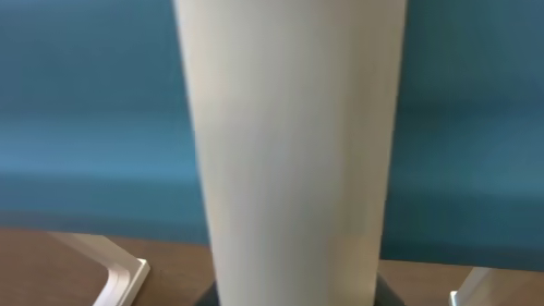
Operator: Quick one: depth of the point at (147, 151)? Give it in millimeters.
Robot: 92 mm
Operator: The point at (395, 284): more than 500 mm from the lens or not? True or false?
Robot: false
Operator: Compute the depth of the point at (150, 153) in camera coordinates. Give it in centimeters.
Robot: 9.2 cm
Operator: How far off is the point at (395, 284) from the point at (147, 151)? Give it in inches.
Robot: 10.6 in
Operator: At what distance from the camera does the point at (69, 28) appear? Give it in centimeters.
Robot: 8.7 cm
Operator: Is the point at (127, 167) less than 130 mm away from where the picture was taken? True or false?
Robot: true
